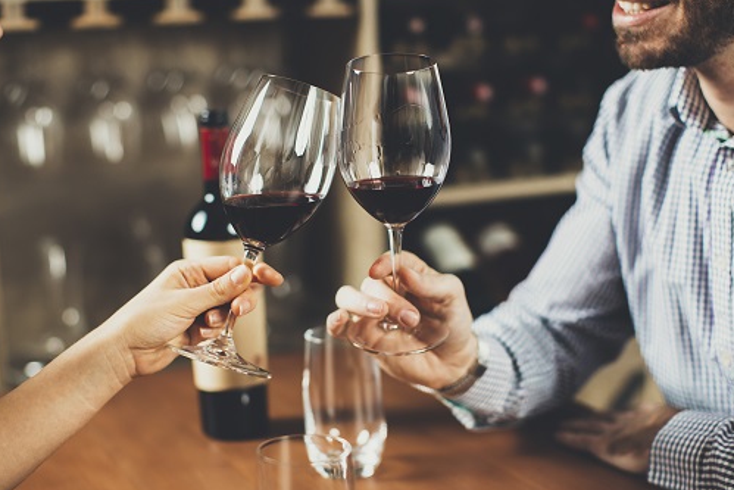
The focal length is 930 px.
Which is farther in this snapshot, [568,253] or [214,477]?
[568,253]

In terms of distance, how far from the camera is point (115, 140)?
91.1 inches

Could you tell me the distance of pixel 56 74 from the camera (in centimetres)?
227

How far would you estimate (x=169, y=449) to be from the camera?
122 centimetres

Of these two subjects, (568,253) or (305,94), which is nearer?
(305,94)

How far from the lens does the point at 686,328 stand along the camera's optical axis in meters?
1.39

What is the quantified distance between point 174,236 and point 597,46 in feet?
4.18

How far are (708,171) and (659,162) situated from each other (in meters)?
0.09

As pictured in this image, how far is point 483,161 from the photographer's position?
2.45m

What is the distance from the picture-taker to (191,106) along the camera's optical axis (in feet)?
7.75

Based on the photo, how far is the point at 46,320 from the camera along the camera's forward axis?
235cm

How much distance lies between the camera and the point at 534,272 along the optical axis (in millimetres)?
1499

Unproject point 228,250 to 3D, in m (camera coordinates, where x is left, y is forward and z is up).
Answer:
(0.17, 1.18, -0.01)

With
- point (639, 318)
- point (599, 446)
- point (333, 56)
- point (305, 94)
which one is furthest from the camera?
point (333, 56)

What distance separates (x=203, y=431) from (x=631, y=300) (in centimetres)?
68

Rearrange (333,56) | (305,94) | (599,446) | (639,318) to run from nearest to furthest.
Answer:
(305,94) < (599,446) < (639,318) < (333,56)

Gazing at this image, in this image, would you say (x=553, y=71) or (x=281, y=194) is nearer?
(x=281, y=194)

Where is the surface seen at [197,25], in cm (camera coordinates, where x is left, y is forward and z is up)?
(43, 239, 56)

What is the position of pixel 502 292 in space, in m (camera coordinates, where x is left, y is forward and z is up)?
(-0.37, 2.53, -0.13)

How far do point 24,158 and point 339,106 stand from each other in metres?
1.50

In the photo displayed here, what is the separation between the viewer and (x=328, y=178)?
101 centimetres

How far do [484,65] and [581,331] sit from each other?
3.91 ft

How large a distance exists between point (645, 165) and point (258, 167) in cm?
72
